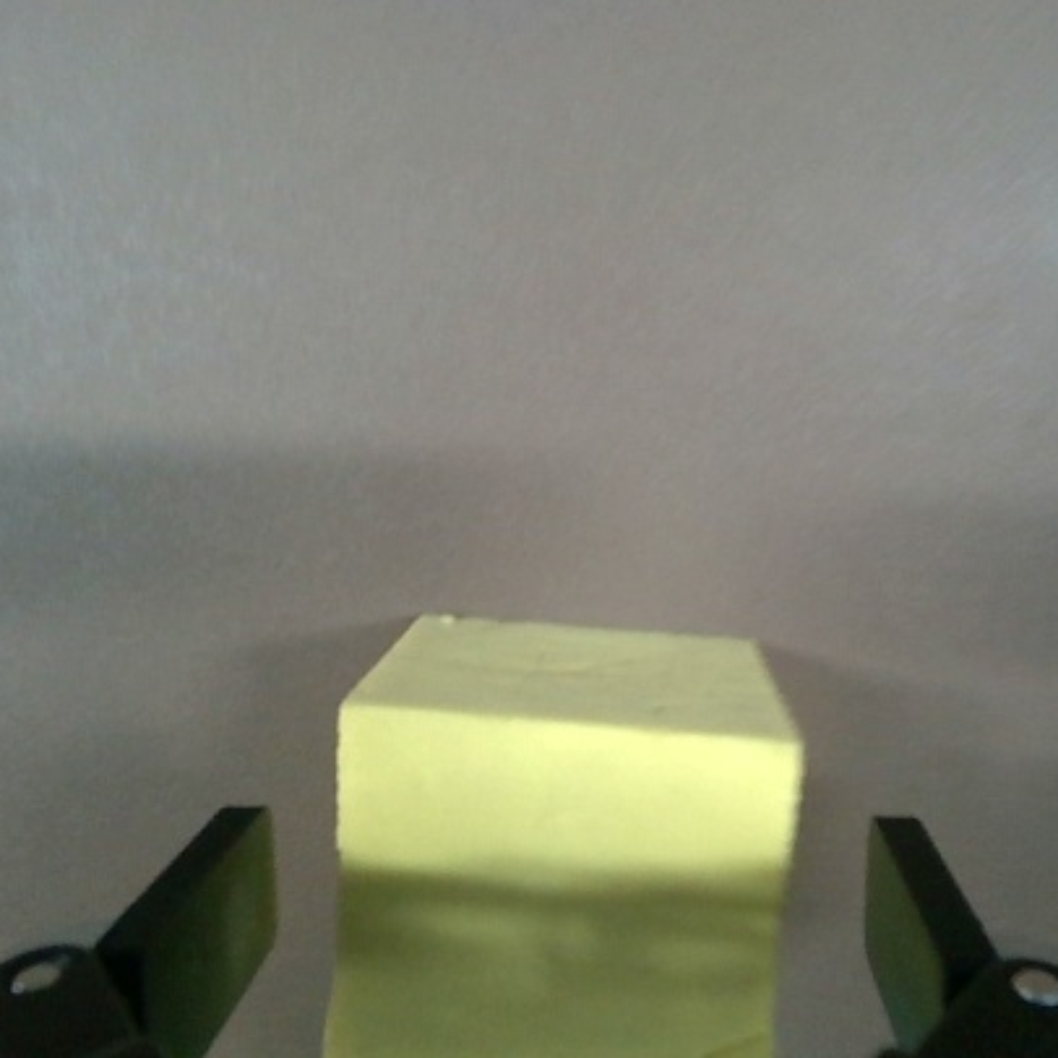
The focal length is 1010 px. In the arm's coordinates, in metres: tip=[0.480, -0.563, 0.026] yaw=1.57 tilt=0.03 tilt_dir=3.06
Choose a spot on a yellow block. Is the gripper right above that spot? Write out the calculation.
Yellow block: at (564, 853)
Spot straight below the gripper: (572, 867)
Error right in the image ≈ 0.001 m
Error up in the image ≈ 0.016 m
Image right, in the arm's axes = (cos(yaw), sin(yaw)) = (cos(1.57), sin(1.57)) = (0.001, 1.000)
Image up, in the arm's axes = (-sin(yaw), cos(yaw)) = (-1.000, 0.001)
Move = error right × image right + error up × image up = 0.001 × (0.001, 1.000) + 0.016 × (-1.000, 0.001) = (-0.016, 0.001) m
Goal = tip + move = (0.480, -0.563) + (-0.016, 0.001) = (0.464, -0.562) m
Length of the move = √((-0.016)² + 0.001²) = 0.016 m
Lined up (within 0.02 m)? 0.016 < 0.02, so yes
